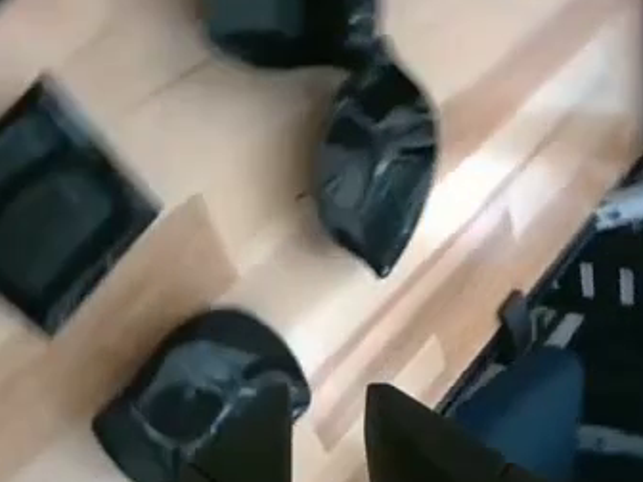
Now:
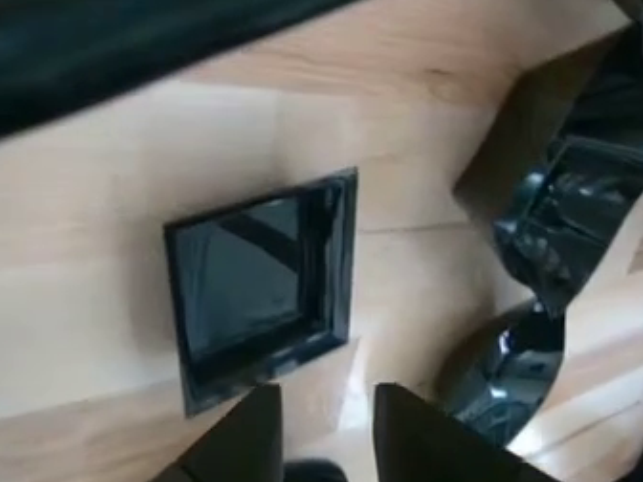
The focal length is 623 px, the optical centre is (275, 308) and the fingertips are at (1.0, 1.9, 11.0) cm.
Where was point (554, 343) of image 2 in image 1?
[411, 88]
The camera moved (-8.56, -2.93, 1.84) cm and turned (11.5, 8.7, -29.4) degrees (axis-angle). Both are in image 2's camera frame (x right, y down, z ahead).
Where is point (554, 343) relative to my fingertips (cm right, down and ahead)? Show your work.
Match in image 1: (411, 88)
Lens distortion: small
Corrected for the turn = (411, 88) rotated by (-11.5, -8.7, 29.4) degrees = (368, 285)
Shift in x = 368 - 554 = -186 px
Pixels from centre = 368 - 275 = 93 px
Depth = (focal length * move right - pixels from centre * move ahead) / shift = (623 * (-8.56) - 93 * 1.84) / (-186) = (-5332.88 - 171.12) / (-186) = -5504 / (-186) = 29.6 cm
Right of the camera = (x - centre x) * depth / focal length = (554 - 275) * 29.6 / 623 = 13.3 cm
Down from the camera = (y - centre y) * depth / focal length = (343 - 308) * 29.6 / 623 = 1.7 cm
From the fingertips = (right, down, depth) - fingertips = (13.3, 1.7, 29.6) - (1.0, 1.9, 11.0) = (12.3, -0.2, 18.6) cm
Would the fingertips close on that exact spot? no
